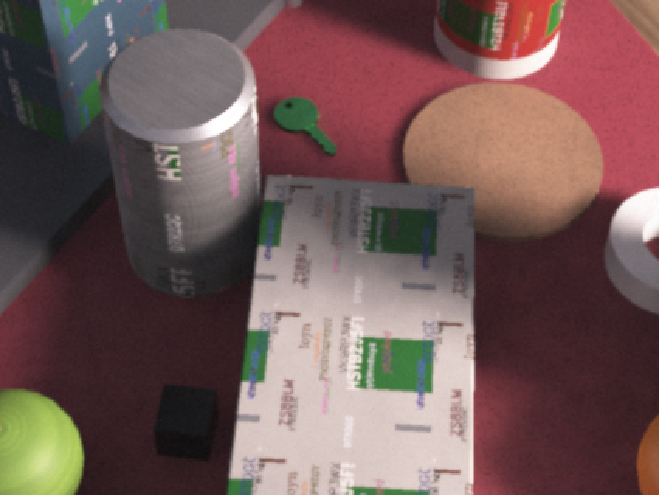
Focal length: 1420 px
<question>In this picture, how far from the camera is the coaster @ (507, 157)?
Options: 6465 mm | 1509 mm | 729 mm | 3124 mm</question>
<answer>729 mm</answer>
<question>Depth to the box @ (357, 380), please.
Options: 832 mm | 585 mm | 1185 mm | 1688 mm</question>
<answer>585 mm</answer>
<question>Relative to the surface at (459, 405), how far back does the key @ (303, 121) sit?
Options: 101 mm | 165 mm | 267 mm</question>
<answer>165 mm</answer>
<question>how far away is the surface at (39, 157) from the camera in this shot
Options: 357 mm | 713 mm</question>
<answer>713 mm</answer>
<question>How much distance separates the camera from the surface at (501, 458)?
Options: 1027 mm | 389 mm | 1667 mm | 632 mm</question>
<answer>632 mm</answer>
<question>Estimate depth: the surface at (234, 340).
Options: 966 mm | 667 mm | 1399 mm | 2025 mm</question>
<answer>667 mm</answer>
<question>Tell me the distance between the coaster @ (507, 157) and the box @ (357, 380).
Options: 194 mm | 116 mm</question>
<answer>194 mm</answer>
